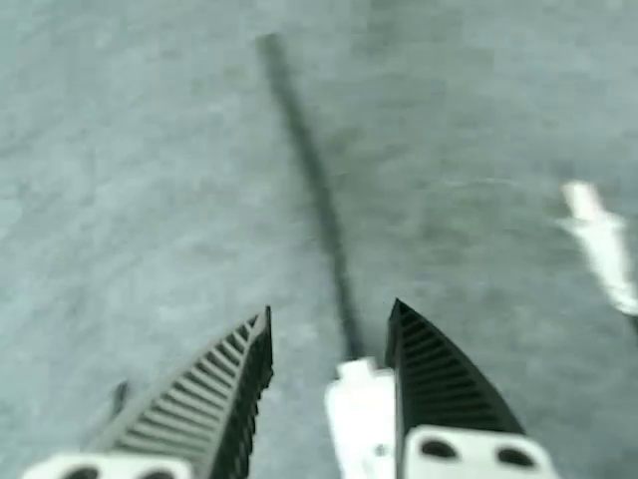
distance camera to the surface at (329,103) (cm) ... 18.3
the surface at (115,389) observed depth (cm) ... 19.1
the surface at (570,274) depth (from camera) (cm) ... 17.8
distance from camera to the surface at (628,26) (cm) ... 17.5
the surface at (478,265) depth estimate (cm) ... 18.1
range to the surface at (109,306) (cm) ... 19.0
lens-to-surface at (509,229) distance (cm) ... 17.9
